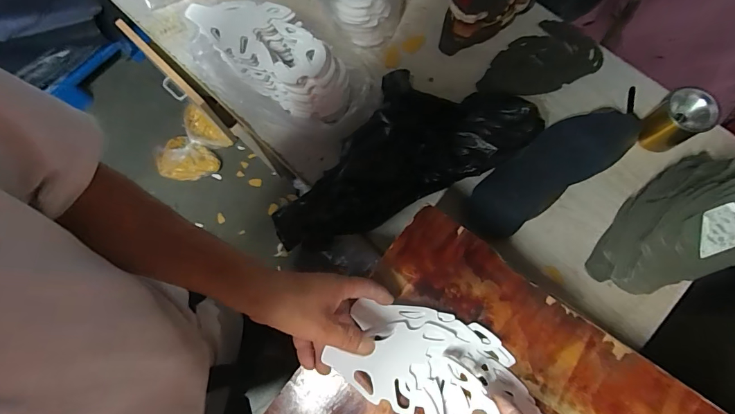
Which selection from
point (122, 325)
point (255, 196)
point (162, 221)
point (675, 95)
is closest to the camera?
point (122, 325)

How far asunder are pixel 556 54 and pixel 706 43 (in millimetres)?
1001

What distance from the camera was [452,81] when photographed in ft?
2.386

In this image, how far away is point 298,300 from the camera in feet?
1.227

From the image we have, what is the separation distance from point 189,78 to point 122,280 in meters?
0.571

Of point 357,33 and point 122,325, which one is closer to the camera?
point 122,325

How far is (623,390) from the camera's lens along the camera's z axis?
17.96 inches

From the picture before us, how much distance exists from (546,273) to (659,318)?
0.175 m

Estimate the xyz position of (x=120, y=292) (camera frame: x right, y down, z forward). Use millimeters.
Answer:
(-210, 73, 331)

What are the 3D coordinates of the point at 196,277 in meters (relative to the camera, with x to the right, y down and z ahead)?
(-0.162, 0.067, 0.369)

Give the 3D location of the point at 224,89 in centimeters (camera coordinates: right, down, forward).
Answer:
(-25.9, -21.2, 70.4)

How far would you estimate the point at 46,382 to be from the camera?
23.3cm

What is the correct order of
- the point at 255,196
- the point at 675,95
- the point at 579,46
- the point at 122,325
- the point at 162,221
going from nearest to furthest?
the point at 122,325, the point at 162,221, the point at 675,95, the point at 579,46, the point at 255,196

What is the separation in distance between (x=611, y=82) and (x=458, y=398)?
614mm

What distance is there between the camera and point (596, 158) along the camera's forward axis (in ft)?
2.110

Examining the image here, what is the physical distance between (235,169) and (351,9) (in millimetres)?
972

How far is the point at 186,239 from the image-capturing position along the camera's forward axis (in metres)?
0.374

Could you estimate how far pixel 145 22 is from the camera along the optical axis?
0.808 metres

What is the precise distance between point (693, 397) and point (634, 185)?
34.2 cm

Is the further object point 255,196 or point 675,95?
point 255,196

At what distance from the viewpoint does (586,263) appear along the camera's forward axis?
631mm

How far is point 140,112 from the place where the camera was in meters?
1.553

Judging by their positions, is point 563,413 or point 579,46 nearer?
point 563,413
